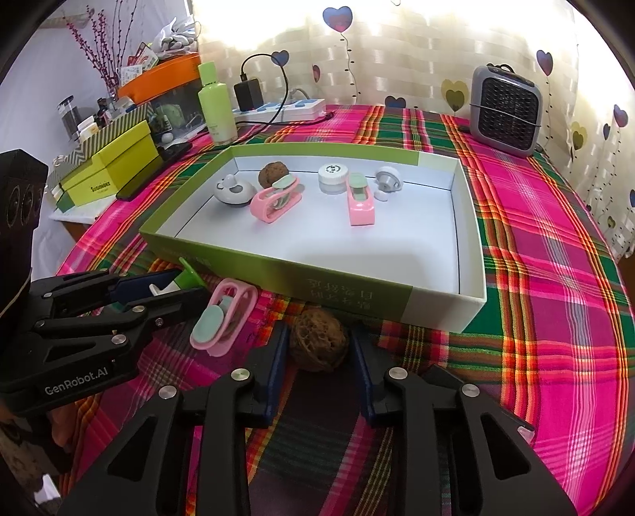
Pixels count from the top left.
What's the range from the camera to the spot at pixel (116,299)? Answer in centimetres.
12.1
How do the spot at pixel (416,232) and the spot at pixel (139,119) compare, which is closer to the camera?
spot at pixel (416,232)
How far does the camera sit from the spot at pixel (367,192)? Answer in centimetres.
17.3
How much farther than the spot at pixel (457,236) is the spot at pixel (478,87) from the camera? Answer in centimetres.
5.8
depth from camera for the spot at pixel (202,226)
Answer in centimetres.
20.6
